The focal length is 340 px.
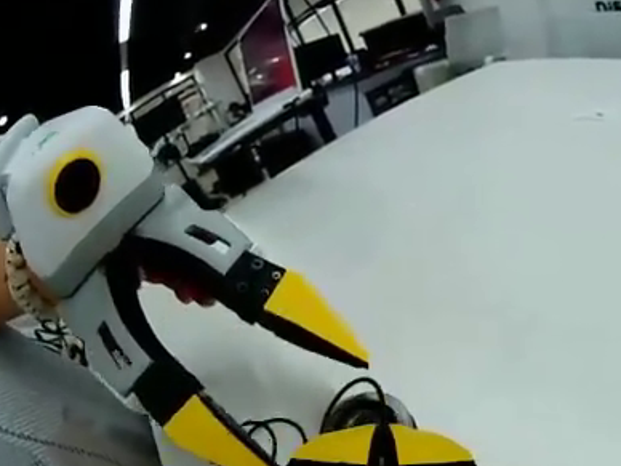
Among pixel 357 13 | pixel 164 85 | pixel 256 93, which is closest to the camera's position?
pixel 256 93

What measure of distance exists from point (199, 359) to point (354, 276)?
149mm

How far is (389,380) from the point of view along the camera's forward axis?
165 mm

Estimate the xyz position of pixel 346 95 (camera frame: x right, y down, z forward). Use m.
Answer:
(0.184, -0.819, 1.897)

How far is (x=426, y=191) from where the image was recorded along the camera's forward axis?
1.059 ft

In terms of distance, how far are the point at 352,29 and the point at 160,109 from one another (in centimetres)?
232.2

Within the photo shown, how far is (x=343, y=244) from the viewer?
30.8 centimetres

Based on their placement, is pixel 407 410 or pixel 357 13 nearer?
pixel 407 410

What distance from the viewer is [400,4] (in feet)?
9.522

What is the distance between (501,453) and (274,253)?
0.288 meters

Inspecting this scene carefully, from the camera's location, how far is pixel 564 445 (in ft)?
0.290

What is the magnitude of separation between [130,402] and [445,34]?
99.60 inches

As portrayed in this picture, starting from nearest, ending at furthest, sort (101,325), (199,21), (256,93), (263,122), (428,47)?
(101,325) < (263,122) < (256,93) < (428,47) < (199,21)

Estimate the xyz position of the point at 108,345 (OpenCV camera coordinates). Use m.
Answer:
(-0.089, 0.044, 0.120)

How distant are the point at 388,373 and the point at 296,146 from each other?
7.601 feet

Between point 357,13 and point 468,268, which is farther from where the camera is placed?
point 357,13

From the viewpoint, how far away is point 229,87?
500.6 cm

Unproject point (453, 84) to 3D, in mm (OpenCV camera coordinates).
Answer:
(354, -400, 771)

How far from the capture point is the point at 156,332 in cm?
34.5

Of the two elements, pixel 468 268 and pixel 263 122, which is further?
pixel 263 122

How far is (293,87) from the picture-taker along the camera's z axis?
643 mm

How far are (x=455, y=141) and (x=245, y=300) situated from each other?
1.250 ft

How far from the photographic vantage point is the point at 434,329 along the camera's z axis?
179 millimetres
